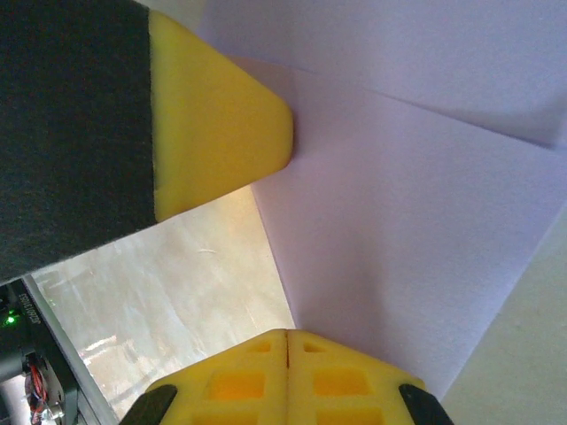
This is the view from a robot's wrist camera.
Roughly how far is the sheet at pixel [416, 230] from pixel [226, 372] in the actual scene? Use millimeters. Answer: Around 49 mm
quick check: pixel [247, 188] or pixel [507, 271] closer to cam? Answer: Pixel [507, 271]
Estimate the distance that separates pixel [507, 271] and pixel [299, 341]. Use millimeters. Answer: Around 46 mm
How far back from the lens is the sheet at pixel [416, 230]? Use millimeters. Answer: Around 72 mm
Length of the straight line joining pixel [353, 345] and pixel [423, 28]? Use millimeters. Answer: Around 73 mm
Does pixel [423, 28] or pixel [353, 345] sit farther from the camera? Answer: Pixel [353, 345]
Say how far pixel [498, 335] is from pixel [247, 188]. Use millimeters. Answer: Around 71 mm
